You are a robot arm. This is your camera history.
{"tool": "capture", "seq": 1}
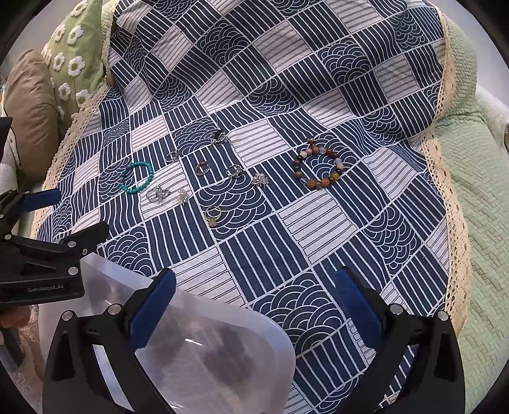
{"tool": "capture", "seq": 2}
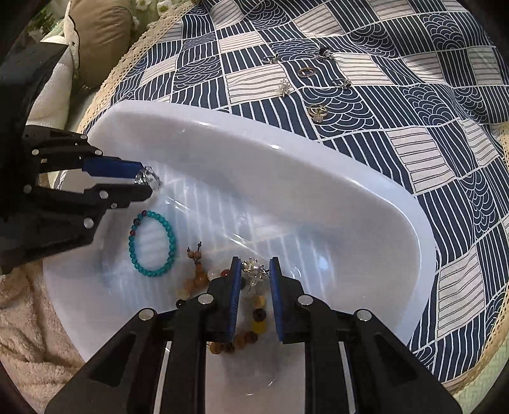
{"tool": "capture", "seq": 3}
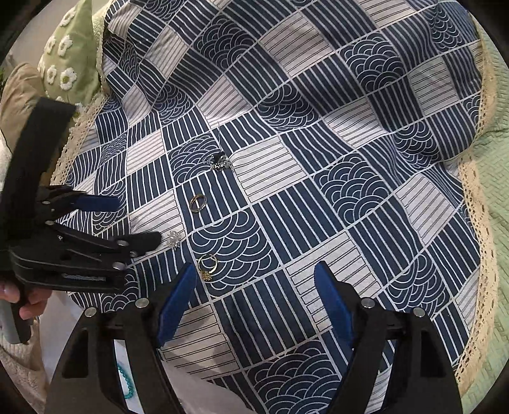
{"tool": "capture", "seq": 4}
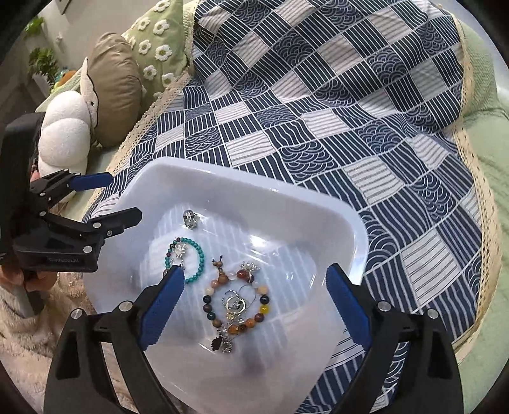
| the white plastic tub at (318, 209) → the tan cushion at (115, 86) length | 48.9 cm |
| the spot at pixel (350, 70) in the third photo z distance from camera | 17.0 cm |
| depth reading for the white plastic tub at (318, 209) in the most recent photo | 15.6 cm |
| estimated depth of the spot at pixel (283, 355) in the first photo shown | 10.0 cm |
